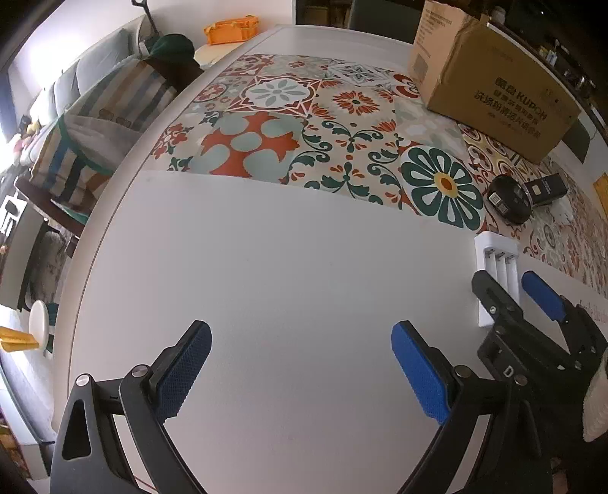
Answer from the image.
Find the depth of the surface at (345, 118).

About 7.9 inches.

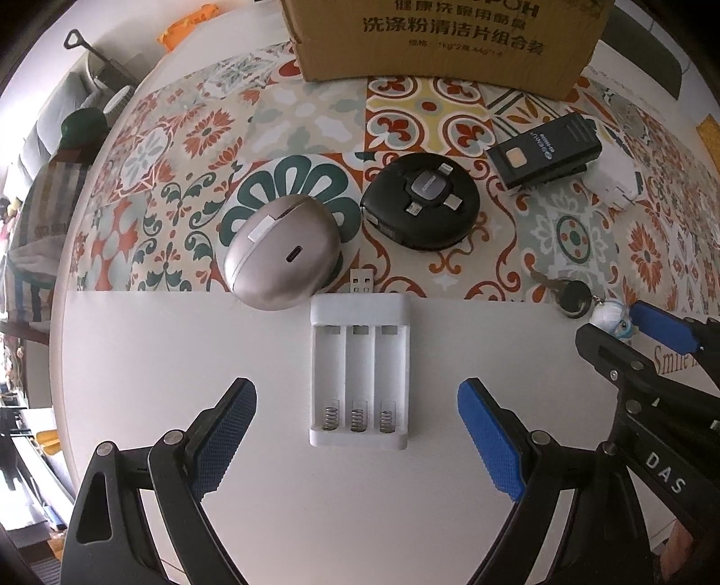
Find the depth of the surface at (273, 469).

About 5.2 inches.

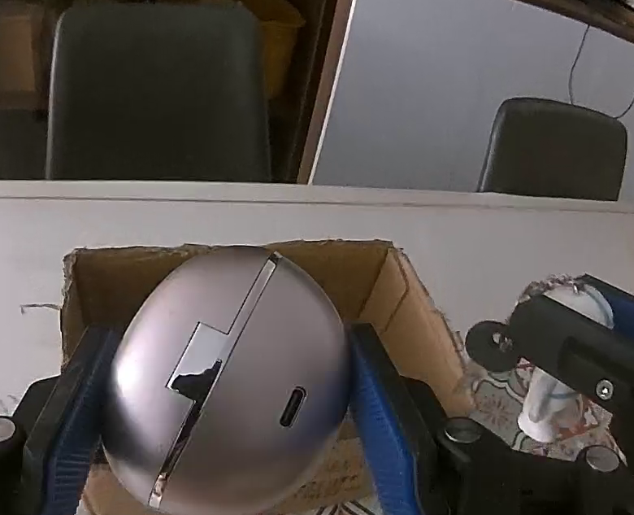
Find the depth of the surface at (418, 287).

About 13.5 inches.

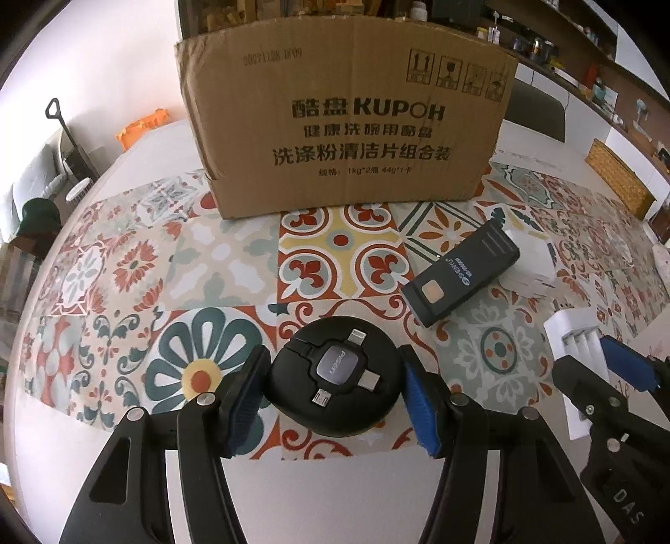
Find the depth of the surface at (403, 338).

About 5.6 inches.

